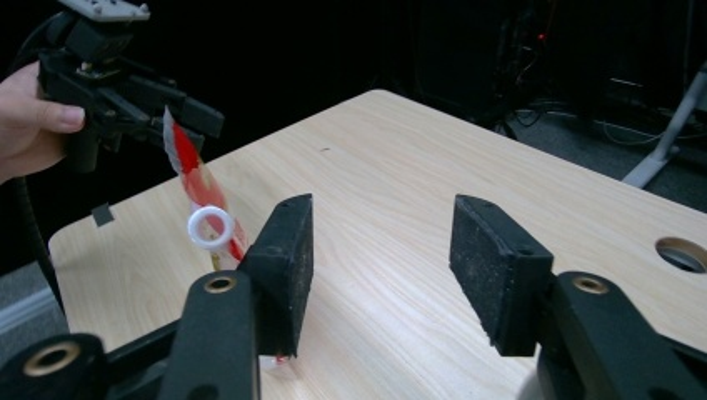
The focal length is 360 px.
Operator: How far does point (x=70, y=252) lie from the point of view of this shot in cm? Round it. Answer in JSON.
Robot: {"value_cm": 44}
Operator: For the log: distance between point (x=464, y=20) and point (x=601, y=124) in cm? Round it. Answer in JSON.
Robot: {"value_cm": 84}
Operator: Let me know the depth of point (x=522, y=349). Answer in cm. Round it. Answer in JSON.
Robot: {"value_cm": 8}
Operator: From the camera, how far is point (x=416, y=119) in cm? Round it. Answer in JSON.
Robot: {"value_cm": 63}
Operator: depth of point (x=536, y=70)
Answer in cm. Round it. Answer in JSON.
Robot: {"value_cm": 182}
